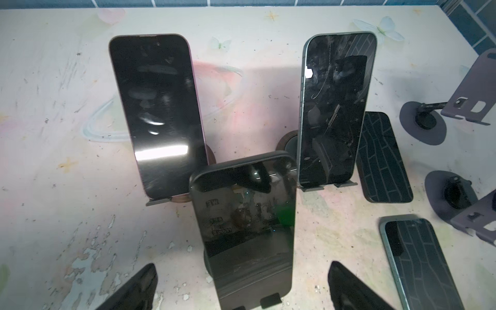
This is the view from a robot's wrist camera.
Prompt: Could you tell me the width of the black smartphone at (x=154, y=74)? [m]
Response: 0.070 m

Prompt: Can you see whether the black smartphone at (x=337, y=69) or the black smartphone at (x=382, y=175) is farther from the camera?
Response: the black smartphone at (x=382, y=175)

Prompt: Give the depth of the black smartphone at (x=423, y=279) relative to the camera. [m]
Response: 0.219 m

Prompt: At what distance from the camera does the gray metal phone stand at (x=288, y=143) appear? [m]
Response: 0.268 m

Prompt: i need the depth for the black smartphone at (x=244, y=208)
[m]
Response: 0.116 m

